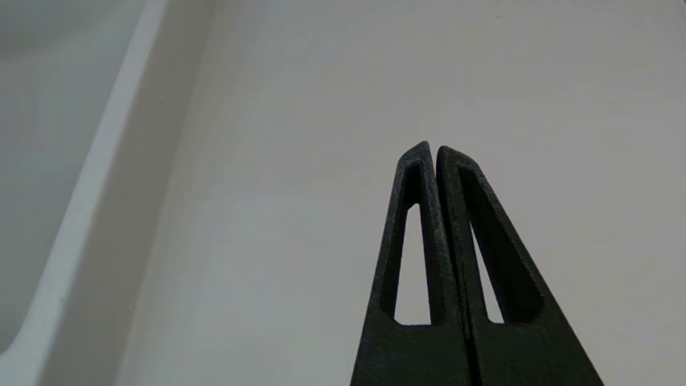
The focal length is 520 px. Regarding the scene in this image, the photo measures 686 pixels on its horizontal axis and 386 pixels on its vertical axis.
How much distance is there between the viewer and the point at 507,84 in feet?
1.20

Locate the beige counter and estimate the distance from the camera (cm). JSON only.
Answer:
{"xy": [464, 54], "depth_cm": 38.3}

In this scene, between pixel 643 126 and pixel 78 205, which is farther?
pixel 643 126

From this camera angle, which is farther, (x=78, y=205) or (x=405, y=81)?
(x=405, y=81)

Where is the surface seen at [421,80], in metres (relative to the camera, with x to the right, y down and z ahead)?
(0.058, -0.082, 0.372)

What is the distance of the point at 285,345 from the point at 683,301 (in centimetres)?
22.3

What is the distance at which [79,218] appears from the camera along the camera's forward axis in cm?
25.3

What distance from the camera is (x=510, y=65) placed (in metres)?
0.37

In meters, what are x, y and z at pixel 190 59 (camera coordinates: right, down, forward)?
(-0.105, -0.094, 0.374)

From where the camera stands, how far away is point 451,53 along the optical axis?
1.262 feet

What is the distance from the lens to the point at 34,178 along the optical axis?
1.309 ft

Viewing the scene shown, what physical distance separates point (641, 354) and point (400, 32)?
278 millimetres

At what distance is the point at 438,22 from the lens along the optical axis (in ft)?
1.32

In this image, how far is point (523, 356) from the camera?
0.07 meters

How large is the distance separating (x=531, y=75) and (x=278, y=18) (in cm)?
20.2

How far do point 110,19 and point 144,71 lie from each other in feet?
0.68

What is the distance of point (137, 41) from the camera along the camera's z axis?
31.0cm
